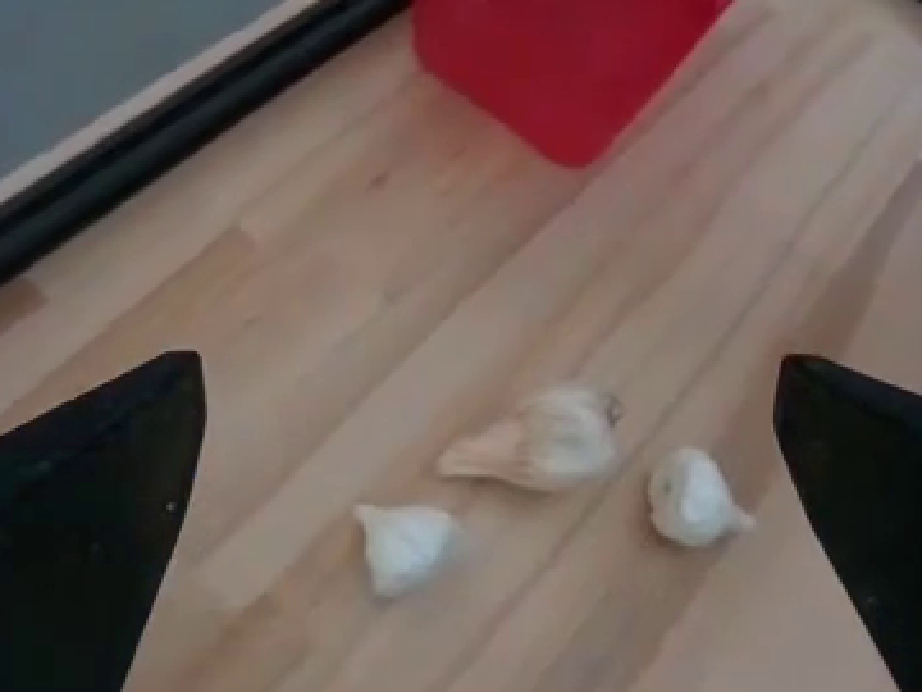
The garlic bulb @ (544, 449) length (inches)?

Roughly 2.7 inches.

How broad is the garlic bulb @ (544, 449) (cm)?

Roughly 3.1 centimetres.

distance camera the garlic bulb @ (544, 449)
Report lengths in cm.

Roughly 29.9 centimetres.

